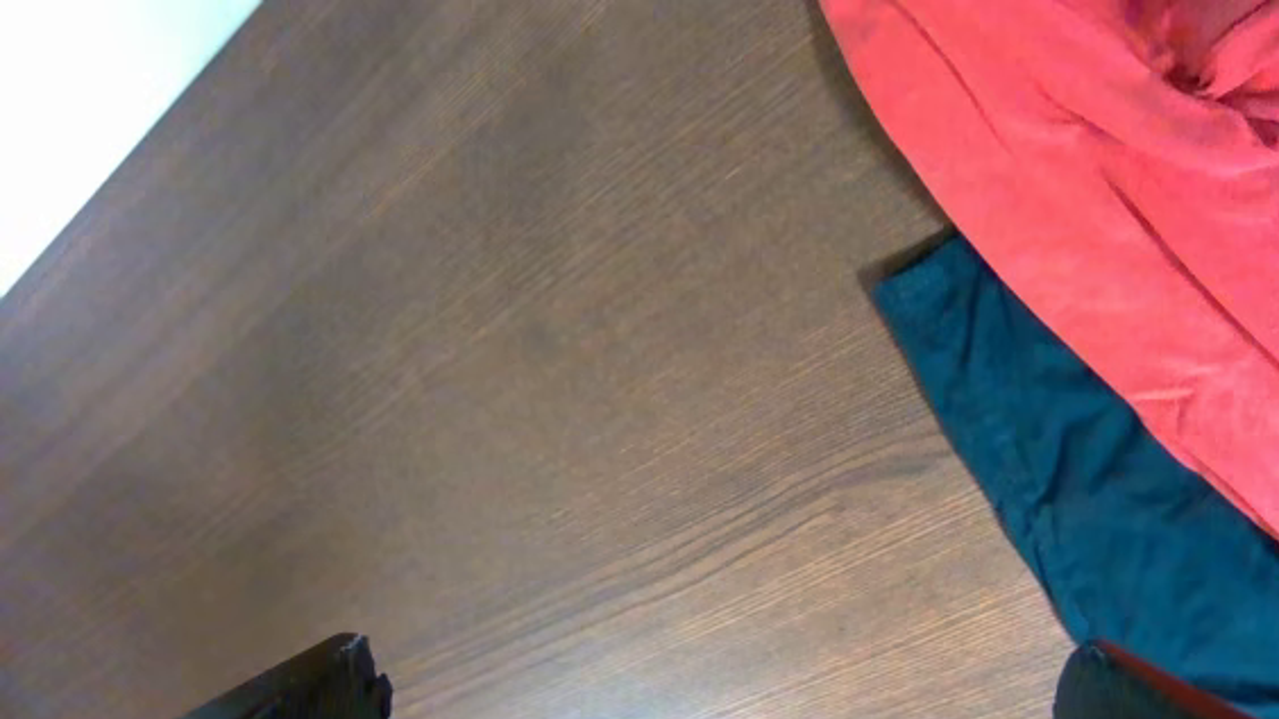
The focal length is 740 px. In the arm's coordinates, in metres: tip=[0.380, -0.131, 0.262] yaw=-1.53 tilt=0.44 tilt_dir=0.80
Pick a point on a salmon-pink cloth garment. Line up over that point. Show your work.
Salmon-pink cloth garment: at (1182, 155)
Where the gripper would land: (895, 419)
Offset right in the picture ≈ 0.101 m
Offset up in the picture ≈ 0.107 m
Picture right, in the arm's axes = (cos(yaw), sin(yaw)) = (cos(-1.53), sin(-1.53)) = (0.041, -0.999)
Picture up, in the arm's axes = (-sin(yaw), cos(yaw)) = (0.999, 0.041)
Move = offset right · picture right + offset up · picture up = 0.101 · (0.041, -0.999) + 0.107 · (0.999, 0.041) = (0.111, -0.097) m
Goal = tip + move = (0.380, -0.131) + (0.111, -0.097) = (0.491, -0.228) m
Length of the move = √(0.111² + (-0.097)²) = 0.147 m
Lined up before moving (within 0.02 m)? 0.147 ≥ 0.02, so no
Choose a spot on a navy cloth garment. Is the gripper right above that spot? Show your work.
Navy cloth garment: at (1162, 570)
Where the gripper would land: (895, 419)
Offset right in the picture ≈ 0.113 m
Offset up in the picture ≈ -0.055 m
Picture right, in the arm's axes = (cos(yaw), sin(yaw)) = (cos(-1.53), sin(-1.53)) = (0.041, -0.999)
Picture up, in the arm's axes = (-sin(yaw), cos(yaw)) = (0.999, 0.041)
Move = offset right · picture right + offset up · picture up = 0.113 · (0.041, -0.999) + (-0.055) · (0.999, 0.041) = (-0.050, -0.115) m
Goal = tip + move = (0.380, -0.131) + (-0.050, -0.115) = (0.330, -0.246) m
Length of the move = √((-0.050)² + (-0.115)²) = 0.125 m
Lined up (within 0.02 m)? 0.125 ≥ 0.02, so no
